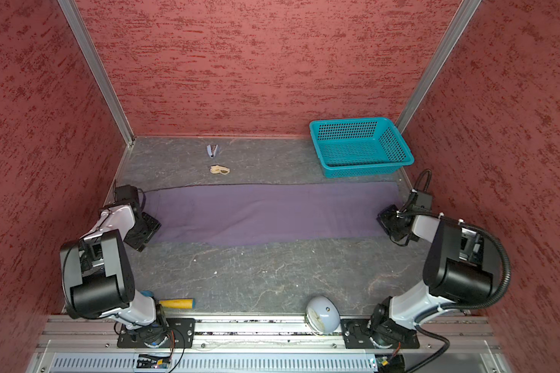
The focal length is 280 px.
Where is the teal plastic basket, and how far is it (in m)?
(360, 145), 1.214 m
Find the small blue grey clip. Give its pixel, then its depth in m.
(211, 149), 1.171 m
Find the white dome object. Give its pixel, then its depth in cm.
(321, 312), 71.6 cm
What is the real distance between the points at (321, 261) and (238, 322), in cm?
31.6
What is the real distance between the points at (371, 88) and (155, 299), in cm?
102.6
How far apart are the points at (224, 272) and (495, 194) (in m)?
0.804
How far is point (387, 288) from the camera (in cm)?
84.4
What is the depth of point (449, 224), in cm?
51.0
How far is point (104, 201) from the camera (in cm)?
108.6
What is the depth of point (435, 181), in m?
1.005
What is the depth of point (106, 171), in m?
1.090
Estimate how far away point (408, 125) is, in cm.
117.9
